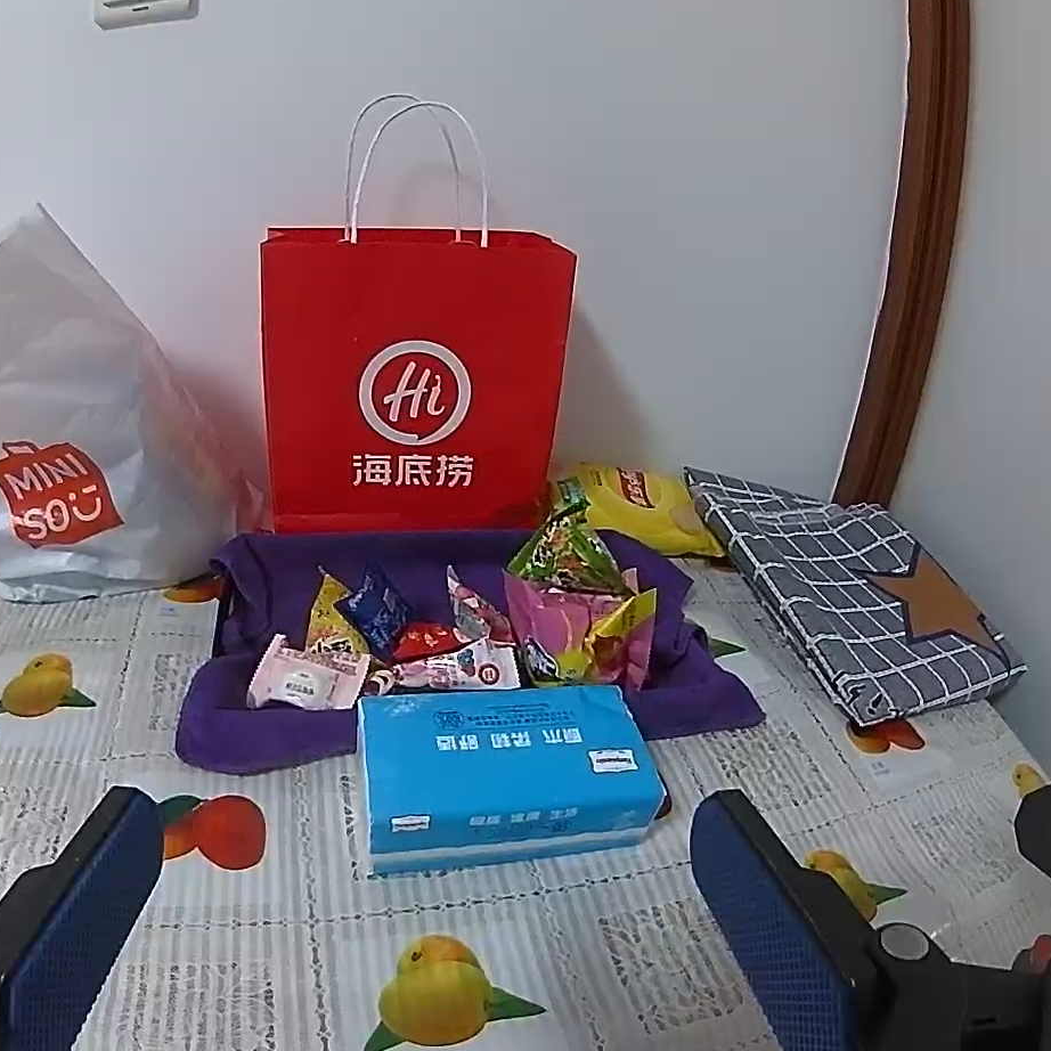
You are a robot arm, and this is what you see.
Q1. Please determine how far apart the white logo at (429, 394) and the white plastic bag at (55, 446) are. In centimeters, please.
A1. Somewhere around 27.9 centimeters.

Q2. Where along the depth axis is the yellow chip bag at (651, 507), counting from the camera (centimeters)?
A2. The depth is 63.9 centimeters.

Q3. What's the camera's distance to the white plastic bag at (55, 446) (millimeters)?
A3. 437 millimeters, roughly.

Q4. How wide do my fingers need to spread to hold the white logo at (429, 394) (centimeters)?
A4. Best guess: 8.5 centimeters.

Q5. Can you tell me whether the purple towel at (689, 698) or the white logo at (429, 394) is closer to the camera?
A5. The purple towel is nearer the lens.

